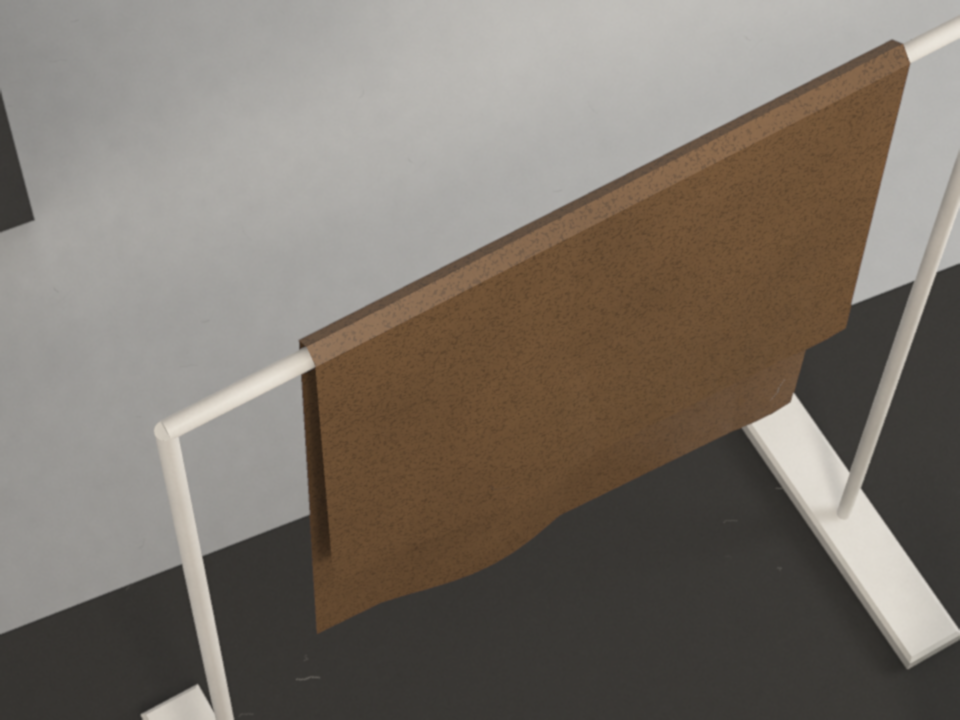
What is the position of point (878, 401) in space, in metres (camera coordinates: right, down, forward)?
(0.177, 0.018, 1.229)

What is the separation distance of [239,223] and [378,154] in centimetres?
12.2

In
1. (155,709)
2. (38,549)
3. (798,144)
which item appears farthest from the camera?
(38,549)

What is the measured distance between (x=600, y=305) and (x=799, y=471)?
43.1 cm

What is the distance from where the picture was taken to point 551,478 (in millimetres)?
1054

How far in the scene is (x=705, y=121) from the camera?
2.167m

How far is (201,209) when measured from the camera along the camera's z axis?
2125 mm

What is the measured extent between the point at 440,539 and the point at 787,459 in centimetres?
31.0

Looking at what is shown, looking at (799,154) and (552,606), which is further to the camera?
(552,606)

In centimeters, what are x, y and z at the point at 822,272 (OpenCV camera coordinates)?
(12.8, -3.3, 103.2)

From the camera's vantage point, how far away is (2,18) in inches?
86.56

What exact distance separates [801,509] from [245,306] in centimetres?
81.4

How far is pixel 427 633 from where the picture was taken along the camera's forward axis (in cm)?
133.1

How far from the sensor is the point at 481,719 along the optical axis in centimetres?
131.3

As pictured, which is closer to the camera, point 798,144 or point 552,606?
point 798,144

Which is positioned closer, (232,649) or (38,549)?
(232,649)

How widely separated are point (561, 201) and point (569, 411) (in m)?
1.131

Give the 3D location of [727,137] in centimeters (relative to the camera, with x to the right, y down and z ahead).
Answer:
(8.1, -7.3, 90.8)

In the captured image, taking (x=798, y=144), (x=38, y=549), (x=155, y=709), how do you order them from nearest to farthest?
1. (x=798, y=144)
2. (x=155, y=709)
3. (x=38, y=549)

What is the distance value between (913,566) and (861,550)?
2.6cm

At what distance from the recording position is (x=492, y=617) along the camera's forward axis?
133.6 cm

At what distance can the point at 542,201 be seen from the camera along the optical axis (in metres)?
2.133

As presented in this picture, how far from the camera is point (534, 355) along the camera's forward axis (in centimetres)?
95.4
